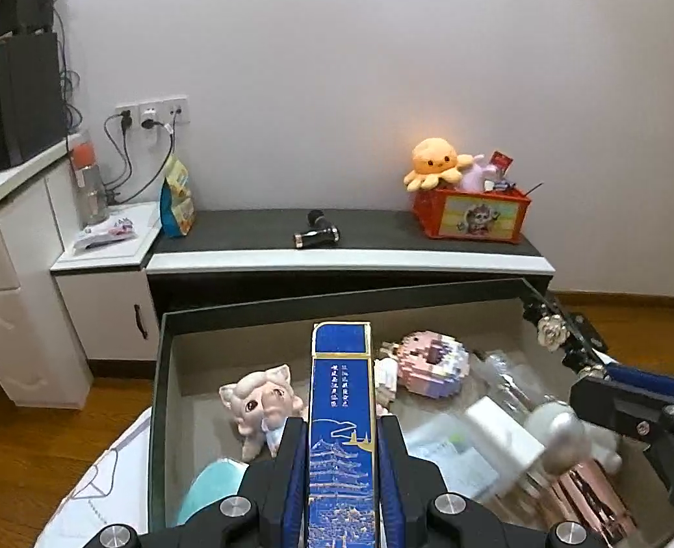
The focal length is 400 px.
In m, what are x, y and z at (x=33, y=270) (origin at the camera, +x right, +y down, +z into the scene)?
(-0.792, -0.037, 0.831)

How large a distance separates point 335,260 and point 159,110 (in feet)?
2.392

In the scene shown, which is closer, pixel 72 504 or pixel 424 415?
pixel 72 504

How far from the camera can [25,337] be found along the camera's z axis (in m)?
0.842

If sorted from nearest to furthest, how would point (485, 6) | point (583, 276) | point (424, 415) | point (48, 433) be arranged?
1. point (424, 415)
2. point (48, 433)
3. point (485, 6)
4. point (583, 276)

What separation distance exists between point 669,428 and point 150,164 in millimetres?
1348

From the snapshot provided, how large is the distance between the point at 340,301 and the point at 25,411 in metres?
1.319

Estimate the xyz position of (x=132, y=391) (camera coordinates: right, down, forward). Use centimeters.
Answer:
(-65.7, 35.6, 112.0)

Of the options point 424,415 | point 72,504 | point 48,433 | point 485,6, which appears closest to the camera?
point 72,504

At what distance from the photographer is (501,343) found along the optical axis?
0.314 m

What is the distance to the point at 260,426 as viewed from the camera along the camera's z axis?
201 mm

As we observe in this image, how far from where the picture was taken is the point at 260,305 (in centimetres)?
25.8

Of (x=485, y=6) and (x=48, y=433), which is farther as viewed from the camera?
(x=485, y=6)

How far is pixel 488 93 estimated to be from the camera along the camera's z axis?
1166mm

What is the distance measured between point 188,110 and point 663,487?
1322mm

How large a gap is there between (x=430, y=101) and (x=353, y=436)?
1.259 meters

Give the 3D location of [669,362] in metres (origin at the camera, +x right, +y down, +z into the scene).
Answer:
(1.528, 0.343, 1.335)

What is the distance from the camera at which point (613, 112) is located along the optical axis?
1189 mm

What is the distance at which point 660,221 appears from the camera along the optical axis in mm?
1456

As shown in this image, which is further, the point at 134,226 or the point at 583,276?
the point at 583,276

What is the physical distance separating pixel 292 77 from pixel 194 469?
114.3cm

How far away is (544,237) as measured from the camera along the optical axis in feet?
4.801

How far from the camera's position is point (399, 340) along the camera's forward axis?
29.7cm
